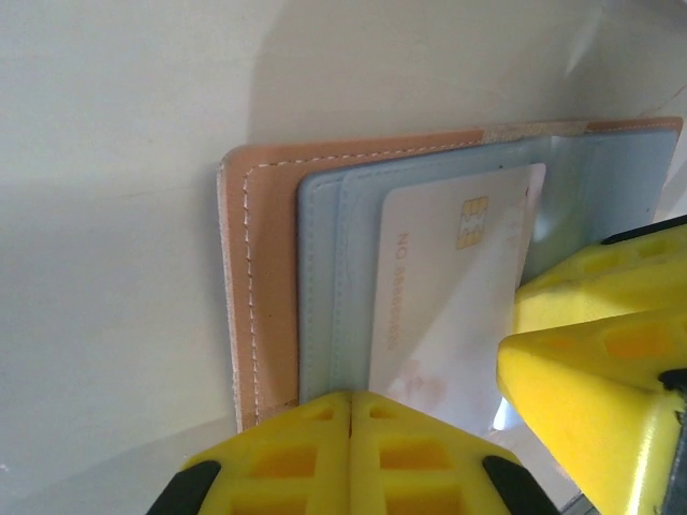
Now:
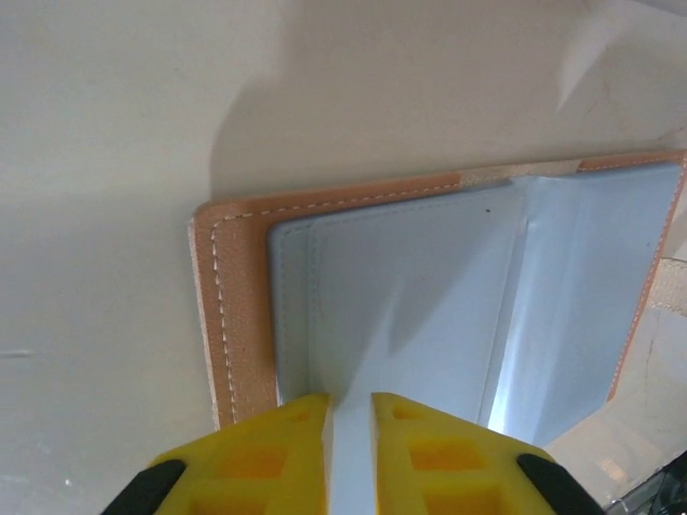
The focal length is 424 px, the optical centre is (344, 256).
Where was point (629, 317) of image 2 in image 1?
hidden
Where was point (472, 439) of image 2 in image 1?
on the gripper
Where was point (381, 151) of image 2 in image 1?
[386, 97]
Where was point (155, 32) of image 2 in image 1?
out of view
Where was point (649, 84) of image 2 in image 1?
[636, 62]
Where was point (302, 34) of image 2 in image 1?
out of view
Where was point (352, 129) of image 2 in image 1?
[358, 66]
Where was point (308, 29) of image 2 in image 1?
out of view
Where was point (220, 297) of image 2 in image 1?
moved
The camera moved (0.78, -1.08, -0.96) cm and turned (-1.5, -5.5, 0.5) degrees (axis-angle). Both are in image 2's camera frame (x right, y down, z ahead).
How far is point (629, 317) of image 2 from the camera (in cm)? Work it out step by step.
Same point in image 1: hidden, so can't triangulate
Depth ≈ 15.7 cm
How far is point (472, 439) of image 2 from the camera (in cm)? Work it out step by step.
Same point in image 1: it moves with the camera, so can't triangulate
Depth ≈ 6.9 cm
